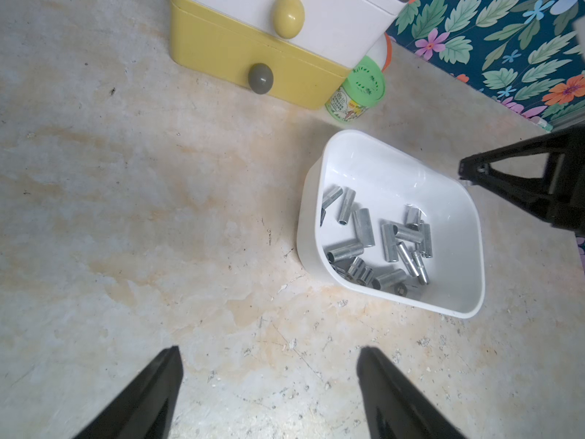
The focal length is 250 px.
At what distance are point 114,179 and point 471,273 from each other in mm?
424

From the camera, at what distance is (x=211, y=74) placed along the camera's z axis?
0.283 metres

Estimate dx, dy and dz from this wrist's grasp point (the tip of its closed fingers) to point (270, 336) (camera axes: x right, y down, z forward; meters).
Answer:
(-0.018, 0.062, 0.157)

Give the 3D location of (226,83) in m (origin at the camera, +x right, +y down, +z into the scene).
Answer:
(-0.082, -0.155, 0.295)

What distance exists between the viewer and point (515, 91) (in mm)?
600

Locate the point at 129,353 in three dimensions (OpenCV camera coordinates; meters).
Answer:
(-0.137, 0.106, 0.197)

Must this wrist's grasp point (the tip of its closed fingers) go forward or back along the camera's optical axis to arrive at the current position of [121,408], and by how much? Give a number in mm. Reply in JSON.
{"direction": "back", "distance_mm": 35}

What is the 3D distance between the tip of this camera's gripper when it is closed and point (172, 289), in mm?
165

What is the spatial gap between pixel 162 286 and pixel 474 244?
0.378 m

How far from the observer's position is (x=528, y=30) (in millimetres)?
482

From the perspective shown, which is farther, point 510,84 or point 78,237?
point 510,84

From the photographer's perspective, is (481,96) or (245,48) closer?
(245,48)

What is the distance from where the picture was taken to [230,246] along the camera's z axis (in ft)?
0.833

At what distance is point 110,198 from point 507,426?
585 millimetres

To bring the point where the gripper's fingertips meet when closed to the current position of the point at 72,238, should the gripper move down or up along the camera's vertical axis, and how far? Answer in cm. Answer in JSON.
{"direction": "up", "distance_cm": 3.5}

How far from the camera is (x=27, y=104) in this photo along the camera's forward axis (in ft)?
0.665

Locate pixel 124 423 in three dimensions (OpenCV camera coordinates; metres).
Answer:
(-0.041, 0.046, 0.057)

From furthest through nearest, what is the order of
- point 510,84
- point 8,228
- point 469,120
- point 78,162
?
point 510,84, point 469,120, point 78,162, point 8,228

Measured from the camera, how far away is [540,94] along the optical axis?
1.996 ft

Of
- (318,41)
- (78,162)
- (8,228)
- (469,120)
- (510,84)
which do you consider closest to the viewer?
(8,228)

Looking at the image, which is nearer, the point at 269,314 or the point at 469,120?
the point at 269,314

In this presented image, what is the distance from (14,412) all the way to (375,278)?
345 millimetres

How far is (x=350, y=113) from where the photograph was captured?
0.347 metres

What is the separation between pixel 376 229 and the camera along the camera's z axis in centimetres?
34.7

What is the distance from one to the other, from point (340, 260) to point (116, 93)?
293 millimetres

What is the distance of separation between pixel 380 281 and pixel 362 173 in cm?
13.5

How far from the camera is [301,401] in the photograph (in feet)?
0.826
